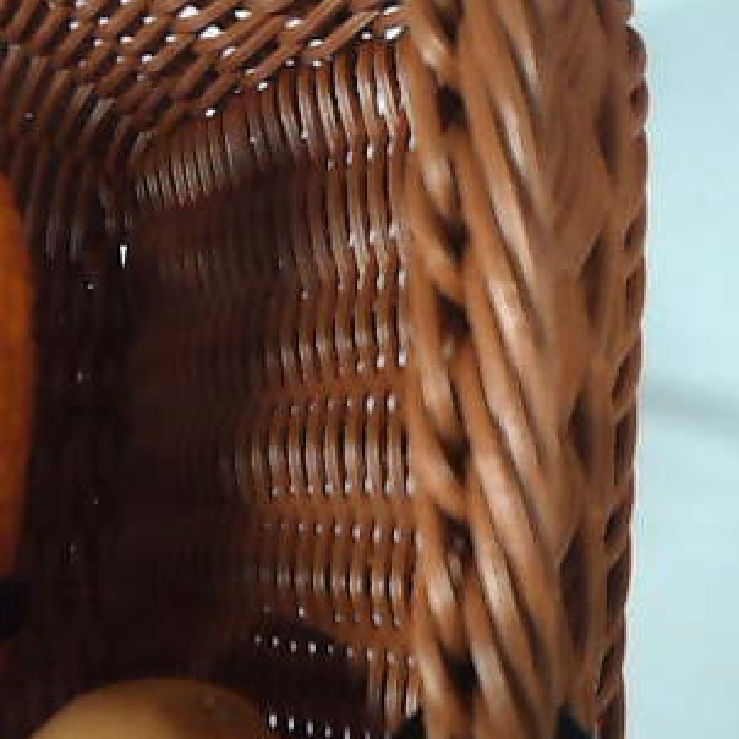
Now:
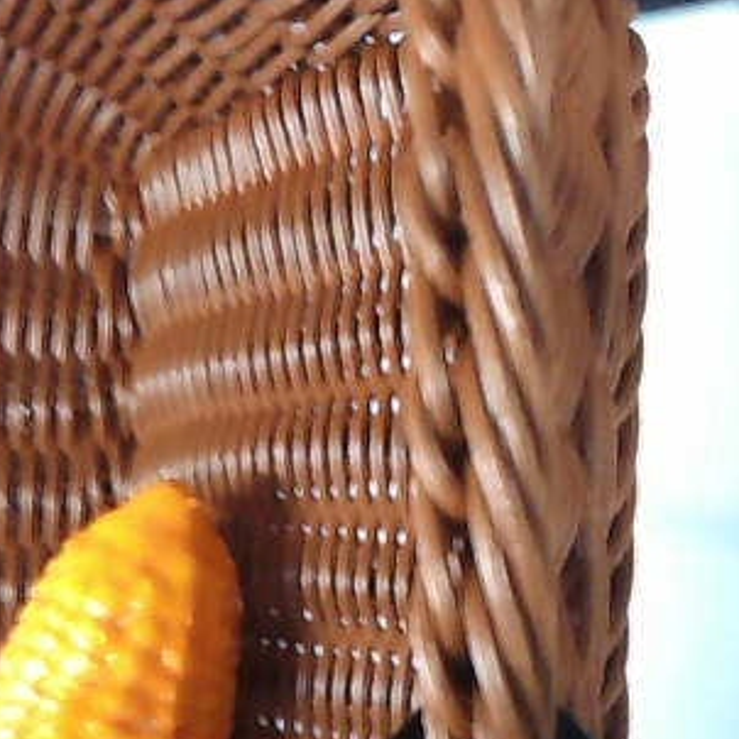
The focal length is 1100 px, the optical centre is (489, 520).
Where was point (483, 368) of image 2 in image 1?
moved
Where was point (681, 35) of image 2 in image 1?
out of view
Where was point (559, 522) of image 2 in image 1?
moved
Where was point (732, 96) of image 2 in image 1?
out of view
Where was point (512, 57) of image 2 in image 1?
moved
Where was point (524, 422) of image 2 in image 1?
moved
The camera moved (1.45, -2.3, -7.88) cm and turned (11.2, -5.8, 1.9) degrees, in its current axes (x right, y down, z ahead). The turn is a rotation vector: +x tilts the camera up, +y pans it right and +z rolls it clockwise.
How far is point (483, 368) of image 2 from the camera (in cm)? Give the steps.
Match in image 1: it moved, so can't triangulate
Depth ~ 10.6 cm
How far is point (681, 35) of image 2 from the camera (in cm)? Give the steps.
Match in image 1: out of view, so can't triangulate
Depth ~ 46.0 cm
